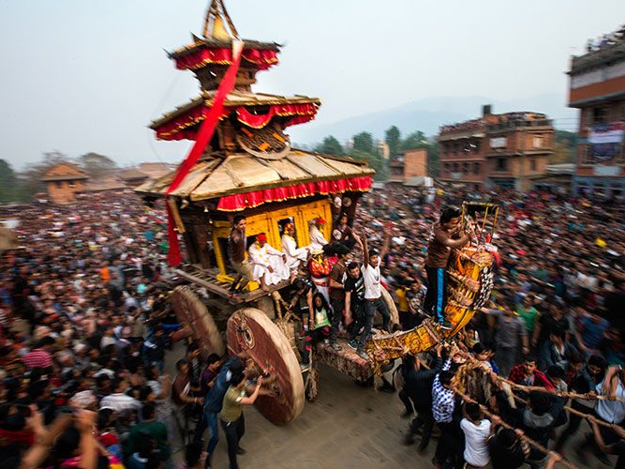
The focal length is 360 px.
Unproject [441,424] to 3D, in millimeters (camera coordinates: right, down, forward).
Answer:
(1795, 2631, 4992)

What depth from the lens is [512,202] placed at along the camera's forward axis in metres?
22.9

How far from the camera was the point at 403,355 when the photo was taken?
545cm

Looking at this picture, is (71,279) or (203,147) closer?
(203,147)

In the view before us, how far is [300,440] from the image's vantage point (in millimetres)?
5838

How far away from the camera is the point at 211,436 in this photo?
16.9ft

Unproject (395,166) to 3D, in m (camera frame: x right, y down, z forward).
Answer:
(10.86, -8.84, 46.91)

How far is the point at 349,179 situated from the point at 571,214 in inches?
645

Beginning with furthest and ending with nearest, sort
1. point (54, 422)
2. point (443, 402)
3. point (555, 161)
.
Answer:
point (555, 161) → point (443, 402) → point (54, 422)

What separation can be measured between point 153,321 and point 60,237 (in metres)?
18.1

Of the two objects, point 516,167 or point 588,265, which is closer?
point 588,265

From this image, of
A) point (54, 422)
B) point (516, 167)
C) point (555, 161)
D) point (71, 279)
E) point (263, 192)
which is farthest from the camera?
point (555, 161)

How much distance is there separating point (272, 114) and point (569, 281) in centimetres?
853

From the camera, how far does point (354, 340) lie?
605 centimetres

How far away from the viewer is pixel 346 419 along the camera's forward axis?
6.21m

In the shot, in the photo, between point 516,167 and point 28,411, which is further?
point 516,167

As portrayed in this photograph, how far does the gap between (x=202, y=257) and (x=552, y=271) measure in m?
9.57

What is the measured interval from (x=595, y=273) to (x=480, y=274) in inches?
253

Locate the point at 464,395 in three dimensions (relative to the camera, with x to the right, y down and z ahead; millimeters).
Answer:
(1960, 2073, 4643)

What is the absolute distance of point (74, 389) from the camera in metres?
5.57

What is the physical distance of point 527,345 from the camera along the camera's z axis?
6.74m

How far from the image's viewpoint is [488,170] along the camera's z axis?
111 ft

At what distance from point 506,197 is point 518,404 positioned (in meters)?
23.1
